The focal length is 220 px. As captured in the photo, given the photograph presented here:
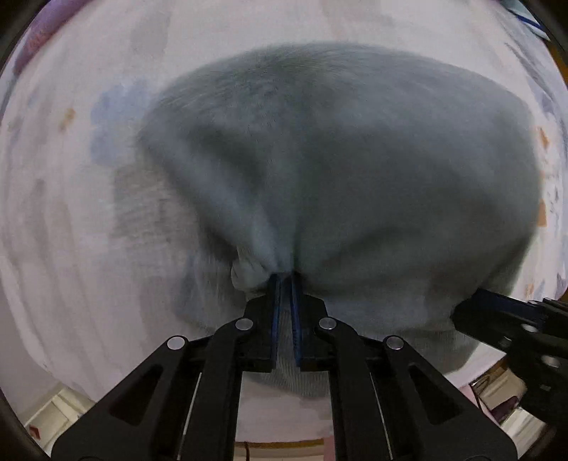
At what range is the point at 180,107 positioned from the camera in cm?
15.1

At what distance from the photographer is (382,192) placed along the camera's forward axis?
0.458ft

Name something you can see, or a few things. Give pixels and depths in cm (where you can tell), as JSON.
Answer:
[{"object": "grey knit sweater", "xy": [355, 159], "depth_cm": 13.9}, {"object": "white blanket", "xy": [71, 212]}]

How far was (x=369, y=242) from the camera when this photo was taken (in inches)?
5.65

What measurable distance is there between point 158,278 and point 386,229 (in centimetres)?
18.0

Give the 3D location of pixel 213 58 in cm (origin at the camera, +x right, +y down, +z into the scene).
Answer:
(-6.7, -15.6, 14.7)

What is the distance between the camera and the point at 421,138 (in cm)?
13.1

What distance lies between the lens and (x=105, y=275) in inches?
5.95

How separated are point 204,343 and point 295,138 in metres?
0.135

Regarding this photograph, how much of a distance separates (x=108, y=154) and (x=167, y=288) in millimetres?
143

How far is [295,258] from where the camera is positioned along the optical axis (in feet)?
0.464

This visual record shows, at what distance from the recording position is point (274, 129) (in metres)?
0.144

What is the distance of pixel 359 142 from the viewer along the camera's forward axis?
0.137 metres

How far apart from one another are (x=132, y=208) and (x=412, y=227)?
0.734 feet

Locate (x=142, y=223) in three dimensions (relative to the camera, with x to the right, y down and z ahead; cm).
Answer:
(-11.7, -0.2, 14.9)
